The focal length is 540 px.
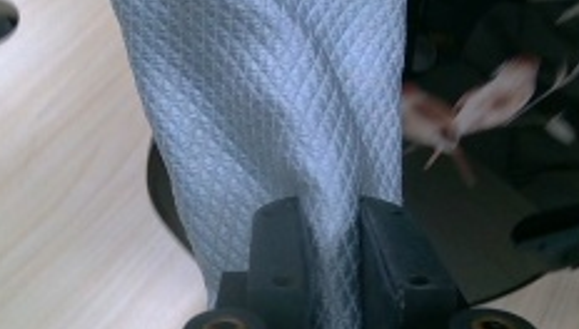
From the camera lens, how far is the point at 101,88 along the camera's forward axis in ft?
1.240

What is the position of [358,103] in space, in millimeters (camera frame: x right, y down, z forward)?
(13, -11, 105)

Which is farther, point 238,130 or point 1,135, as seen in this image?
point 1,135

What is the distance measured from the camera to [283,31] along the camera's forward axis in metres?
0.094

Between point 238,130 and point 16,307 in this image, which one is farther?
point 16,307

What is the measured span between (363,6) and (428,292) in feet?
0.191

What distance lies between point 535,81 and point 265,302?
5.21 inches

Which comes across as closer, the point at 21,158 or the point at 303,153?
the point at 303,153

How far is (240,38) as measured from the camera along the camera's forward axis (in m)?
0.094

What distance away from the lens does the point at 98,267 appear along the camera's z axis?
316 mm

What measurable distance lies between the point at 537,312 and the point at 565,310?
0.018 meters

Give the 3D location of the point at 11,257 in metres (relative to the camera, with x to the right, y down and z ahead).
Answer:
(-0.165, 0.055, 0.313)

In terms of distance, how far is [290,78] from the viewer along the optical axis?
0.094m

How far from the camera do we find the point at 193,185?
106 mm

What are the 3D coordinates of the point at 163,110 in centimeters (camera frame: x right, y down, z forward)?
(-2.3, -1.0, 10.1)

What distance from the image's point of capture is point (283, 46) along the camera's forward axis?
0.308 feet

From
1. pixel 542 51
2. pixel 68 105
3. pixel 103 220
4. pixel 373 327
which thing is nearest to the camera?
pixel 373 327

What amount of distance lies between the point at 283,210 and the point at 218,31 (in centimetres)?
3.3

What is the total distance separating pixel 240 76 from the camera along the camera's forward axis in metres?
0.095

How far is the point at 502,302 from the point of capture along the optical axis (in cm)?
32.4

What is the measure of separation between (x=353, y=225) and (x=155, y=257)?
0.248 m

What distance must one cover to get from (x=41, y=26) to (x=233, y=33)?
1.175 feet

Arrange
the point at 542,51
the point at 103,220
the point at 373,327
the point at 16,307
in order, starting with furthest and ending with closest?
the point at 103,220 → the point at 16,307 → the point at 542,51 → the point at 373,327
